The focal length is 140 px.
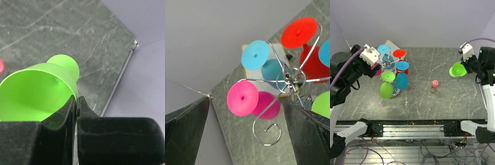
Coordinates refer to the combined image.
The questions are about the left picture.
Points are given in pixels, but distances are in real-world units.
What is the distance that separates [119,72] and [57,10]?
361mm

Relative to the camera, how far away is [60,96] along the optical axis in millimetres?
205

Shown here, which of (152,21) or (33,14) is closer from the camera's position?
(33,14)

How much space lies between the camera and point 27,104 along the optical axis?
0.172 metres

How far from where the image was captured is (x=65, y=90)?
0.208m

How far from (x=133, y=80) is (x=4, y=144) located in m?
0.592

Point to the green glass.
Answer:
[35, 92]

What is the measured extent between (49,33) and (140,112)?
0.418 metres

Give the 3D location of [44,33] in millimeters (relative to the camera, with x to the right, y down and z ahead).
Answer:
(-135, -173, 472)

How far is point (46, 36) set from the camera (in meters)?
0.476

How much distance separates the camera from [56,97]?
0.202 metres

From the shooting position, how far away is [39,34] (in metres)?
0.465

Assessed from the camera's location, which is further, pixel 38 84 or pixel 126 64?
pixel 126 64

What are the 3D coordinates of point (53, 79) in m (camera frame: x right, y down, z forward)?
(-0.045, -0.005, 0.210)

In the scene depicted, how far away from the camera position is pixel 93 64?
0.552m

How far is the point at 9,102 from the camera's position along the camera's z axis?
149mm

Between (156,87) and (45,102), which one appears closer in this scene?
(45,102)

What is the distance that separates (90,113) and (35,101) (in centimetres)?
11.4
